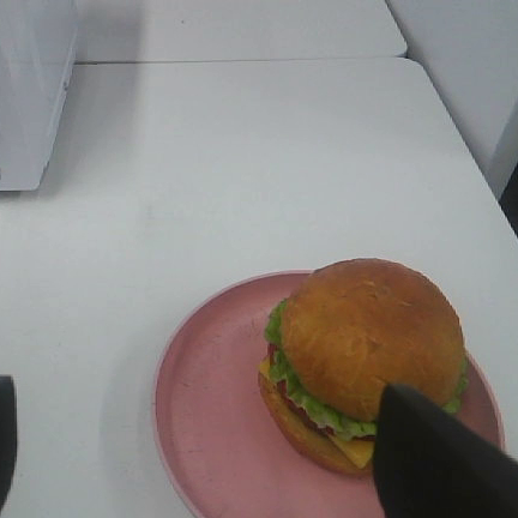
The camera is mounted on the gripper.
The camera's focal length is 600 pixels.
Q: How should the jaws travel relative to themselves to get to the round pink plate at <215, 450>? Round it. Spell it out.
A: Right one centimetre, down sixteen centimetres, forward twenty centimetres.
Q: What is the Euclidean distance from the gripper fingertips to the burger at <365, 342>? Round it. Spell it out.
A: Twenty-one centimetres.
